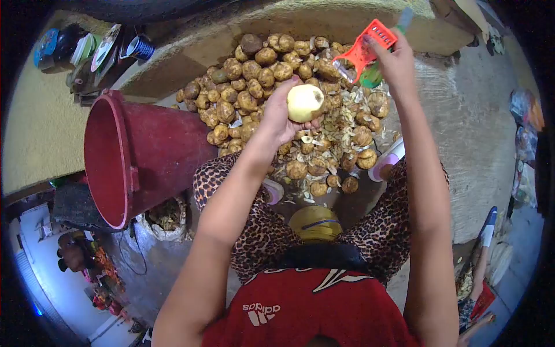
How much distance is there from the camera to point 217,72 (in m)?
0.586

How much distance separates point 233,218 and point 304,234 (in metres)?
0.274

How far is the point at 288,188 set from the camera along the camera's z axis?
0.777m

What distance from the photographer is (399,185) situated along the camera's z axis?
30.6 cm

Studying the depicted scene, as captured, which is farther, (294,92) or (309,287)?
(294,92)

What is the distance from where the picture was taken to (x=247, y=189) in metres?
0.293

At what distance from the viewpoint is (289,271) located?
261 millimetres

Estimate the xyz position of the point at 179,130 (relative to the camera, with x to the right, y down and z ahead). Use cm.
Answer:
(-33.0, -14.4, 53.3)

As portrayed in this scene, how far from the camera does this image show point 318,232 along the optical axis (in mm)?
505

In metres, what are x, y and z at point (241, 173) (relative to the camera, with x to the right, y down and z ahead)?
(-0.055, 0.002, 0.281)

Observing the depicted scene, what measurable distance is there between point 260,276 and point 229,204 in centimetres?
12.9

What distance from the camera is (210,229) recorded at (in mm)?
275

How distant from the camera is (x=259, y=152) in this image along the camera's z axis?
27.8 cm

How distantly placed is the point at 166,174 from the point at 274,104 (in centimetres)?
42.9

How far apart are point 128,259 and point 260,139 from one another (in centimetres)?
199.0

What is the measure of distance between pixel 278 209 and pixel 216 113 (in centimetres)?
49.5

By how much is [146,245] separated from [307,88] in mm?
1533

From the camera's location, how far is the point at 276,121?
0.271 meters

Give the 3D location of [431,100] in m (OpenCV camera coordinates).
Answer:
(0.663, -0.306, 0.497)
